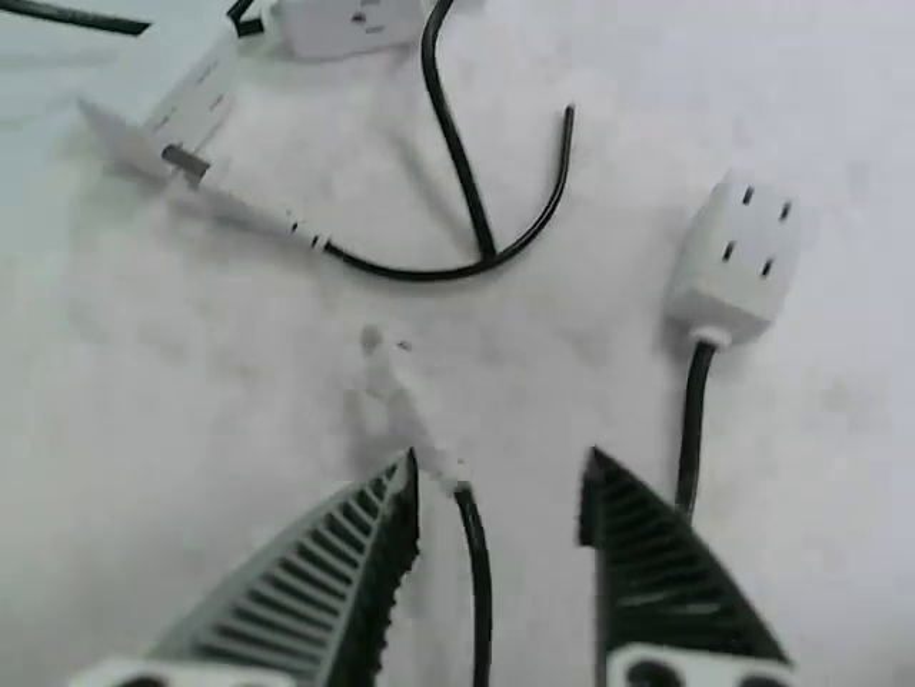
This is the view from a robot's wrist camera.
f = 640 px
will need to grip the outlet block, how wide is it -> 0.032 m
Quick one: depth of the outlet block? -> 0.189 m
